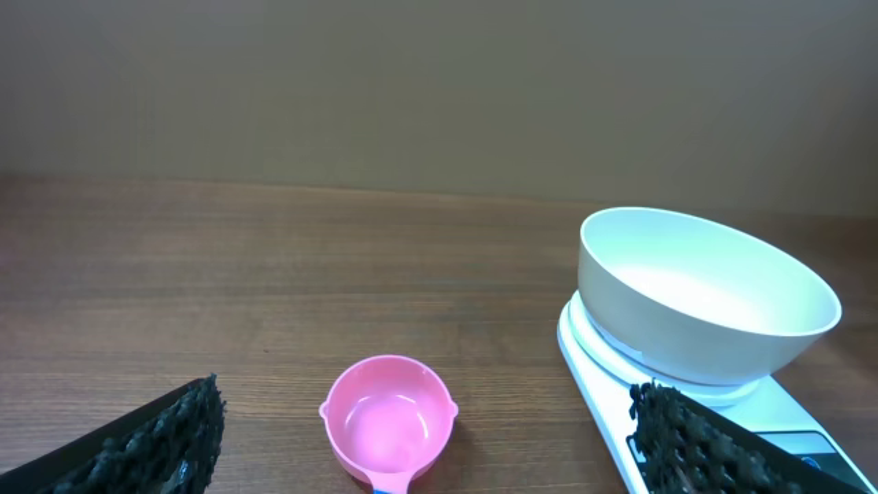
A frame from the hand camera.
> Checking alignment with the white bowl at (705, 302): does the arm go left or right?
Right, I think.
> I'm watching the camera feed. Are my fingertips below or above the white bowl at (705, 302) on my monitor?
In the picture, the fingertips are below the white bowl at (705, 302).
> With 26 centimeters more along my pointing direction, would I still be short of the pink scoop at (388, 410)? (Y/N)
N
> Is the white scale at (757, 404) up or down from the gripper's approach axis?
Shift down.
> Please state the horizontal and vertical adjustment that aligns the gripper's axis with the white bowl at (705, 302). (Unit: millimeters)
The gripper should go 223 millimeters right and 131 millimeters down.
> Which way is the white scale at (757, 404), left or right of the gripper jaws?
Right, no doubt.
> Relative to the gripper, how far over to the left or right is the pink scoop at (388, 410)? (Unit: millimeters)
Close to 32 millimeters left.
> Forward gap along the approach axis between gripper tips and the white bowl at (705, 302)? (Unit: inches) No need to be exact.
10 inches in the pointing direction.
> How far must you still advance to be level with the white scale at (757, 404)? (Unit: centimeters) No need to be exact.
About 16 centimeters.
